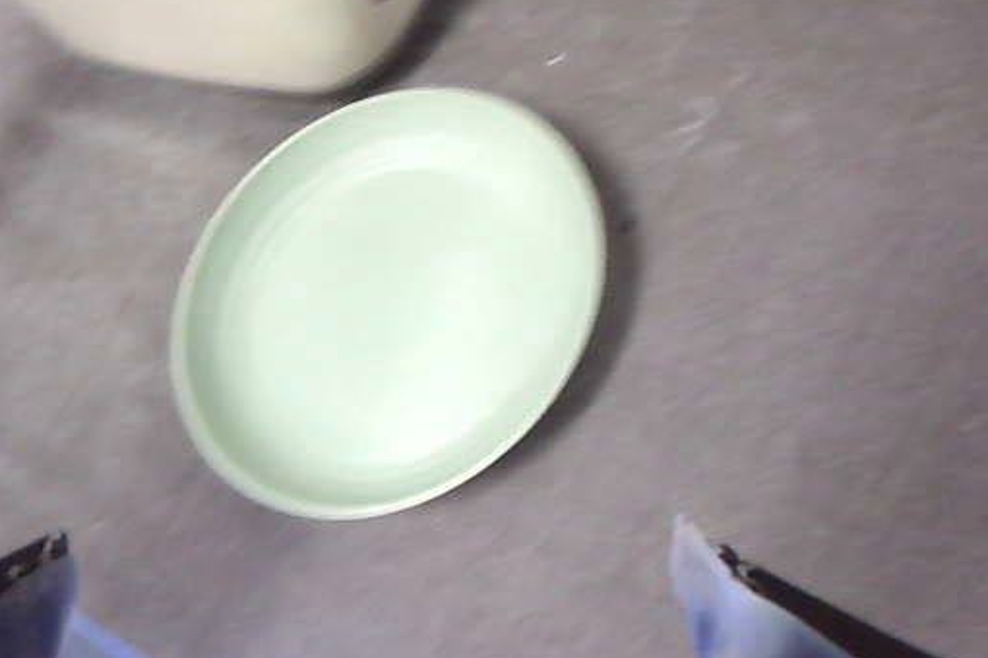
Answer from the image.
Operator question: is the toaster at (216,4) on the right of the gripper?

No

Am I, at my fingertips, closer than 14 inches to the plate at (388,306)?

Yes

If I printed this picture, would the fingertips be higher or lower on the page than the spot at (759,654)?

Higher

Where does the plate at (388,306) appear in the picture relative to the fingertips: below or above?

Above

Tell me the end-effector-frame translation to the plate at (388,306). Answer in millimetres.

Right 3 millimetres, down 35 millimetres, forward 265 millimetres

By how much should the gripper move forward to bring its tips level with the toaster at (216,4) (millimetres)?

312 millimetres

